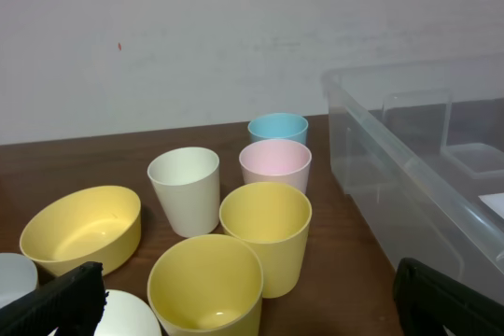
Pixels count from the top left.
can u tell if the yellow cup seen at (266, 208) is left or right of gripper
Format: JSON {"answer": "right"}
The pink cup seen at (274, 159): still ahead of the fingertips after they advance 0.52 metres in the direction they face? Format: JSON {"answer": false}
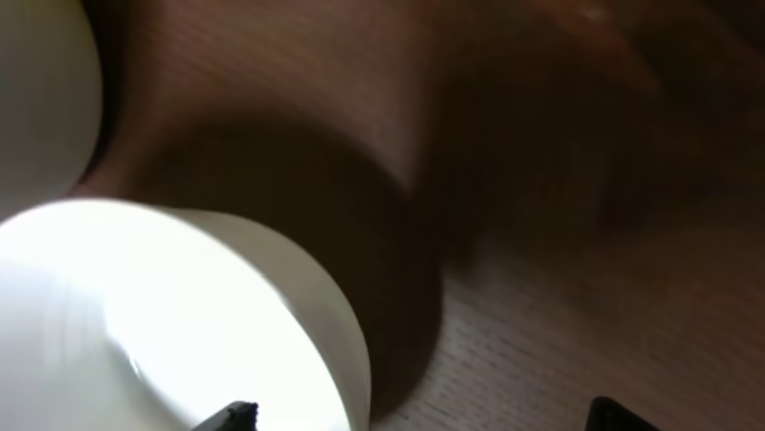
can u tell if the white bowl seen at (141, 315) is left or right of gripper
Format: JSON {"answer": "left"}
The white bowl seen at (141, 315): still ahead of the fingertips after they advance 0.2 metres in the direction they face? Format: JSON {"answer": false}
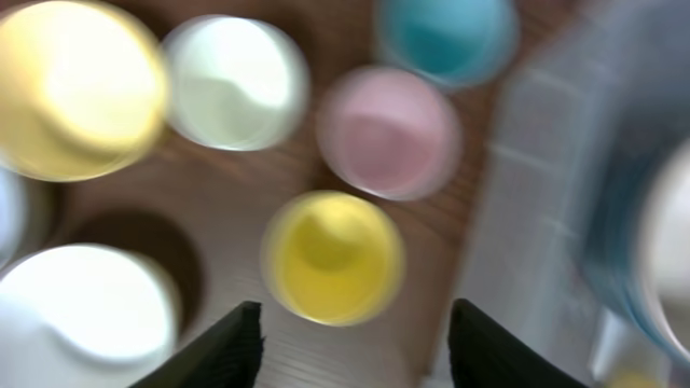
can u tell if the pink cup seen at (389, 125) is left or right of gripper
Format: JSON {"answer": "right"}
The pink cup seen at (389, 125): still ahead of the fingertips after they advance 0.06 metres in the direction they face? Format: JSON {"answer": true}
